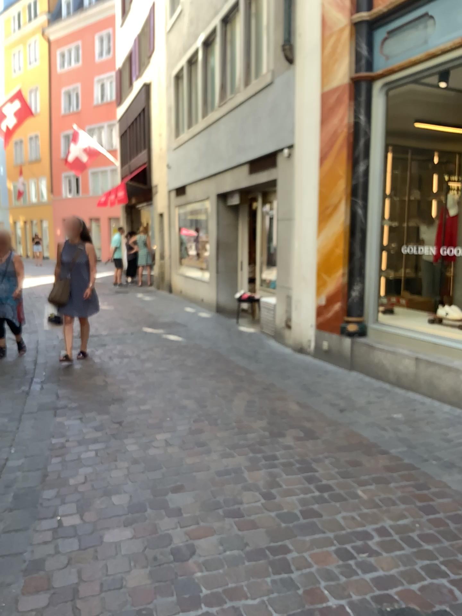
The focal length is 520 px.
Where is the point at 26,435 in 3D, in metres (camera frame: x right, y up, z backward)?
(-1.47, -0.92, -3.69)

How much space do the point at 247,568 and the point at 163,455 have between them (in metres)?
1.25

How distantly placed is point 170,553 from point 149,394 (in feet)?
7.84

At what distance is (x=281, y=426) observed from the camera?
3.86 m

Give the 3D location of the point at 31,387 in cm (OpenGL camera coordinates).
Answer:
(-189, -76, -486)

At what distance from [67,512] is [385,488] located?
1717mm

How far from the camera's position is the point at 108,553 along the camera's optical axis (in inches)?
89.8

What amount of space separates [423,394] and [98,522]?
10.5 feet

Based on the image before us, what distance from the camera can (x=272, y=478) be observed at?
9.76ft

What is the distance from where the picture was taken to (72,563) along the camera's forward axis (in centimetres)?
222

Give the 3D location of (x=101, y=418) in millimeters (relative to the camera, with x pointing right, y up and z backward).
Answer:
(-1006, -864, -3971)

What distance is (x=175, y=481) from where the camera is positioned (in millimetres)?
2941

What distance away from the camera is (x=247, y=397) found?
457 centimetres

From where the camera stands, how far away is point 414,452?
3412mm

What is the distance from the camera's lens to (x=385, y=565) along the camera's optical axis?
2.20 m

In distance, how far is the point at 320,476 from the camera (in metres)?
3.02

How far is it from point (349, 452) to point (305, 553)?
122cm
